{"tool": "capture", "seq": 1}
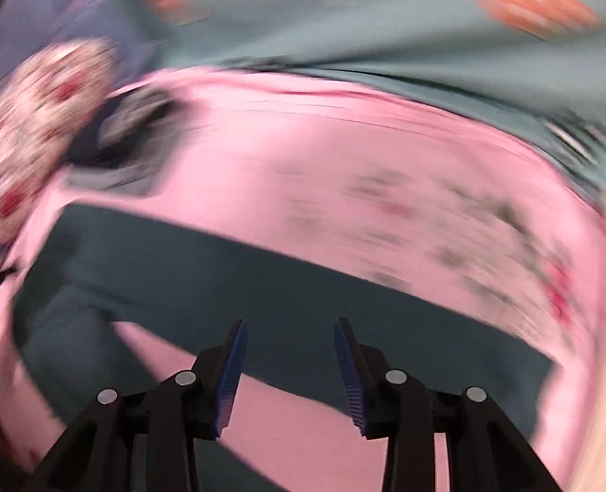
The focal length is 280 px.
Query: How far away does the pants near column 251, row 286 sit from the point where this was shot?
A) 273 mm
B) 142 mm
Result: A
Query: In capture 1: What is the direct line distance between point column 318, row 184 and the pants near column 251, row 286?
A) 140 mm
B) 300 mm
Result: A
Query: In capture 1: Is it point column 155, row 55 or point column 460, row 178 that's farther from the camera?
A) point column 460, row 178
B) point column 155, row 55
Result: B
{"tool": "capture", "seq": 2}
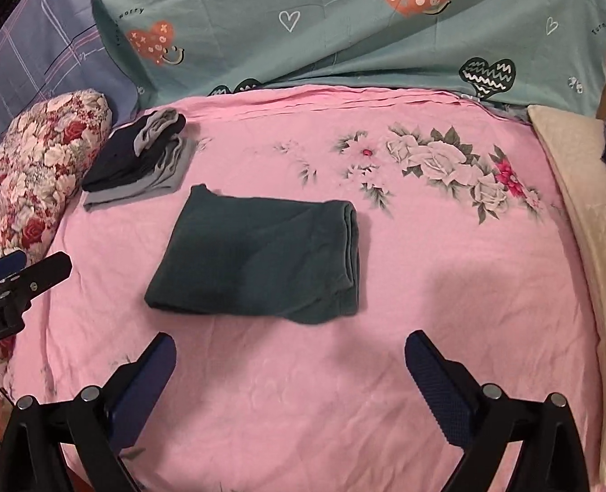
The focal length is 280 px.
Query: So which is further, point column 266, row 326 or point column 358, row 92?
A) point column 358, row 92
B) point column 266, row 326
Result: A
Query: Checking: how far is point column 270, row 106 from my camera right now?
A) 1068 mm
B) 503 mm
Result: B
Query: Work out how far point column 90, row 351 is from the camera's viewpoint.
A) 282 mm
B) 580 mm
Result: A
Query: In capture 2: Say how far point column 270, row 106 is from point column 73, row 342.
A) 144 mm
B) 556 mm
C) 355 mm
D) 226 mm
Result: B
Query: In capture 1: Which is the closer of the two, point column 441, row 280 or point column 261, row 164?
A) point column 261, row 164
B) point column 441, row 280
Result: B
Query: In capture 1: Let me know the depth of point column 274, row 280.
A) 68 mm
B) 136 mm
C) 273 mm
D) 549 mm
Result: C
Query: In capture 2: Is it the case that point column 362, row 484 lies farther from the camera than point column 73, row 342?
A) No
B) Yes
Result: A
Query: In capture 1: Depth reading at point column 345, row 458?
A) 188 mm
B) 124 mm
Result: A
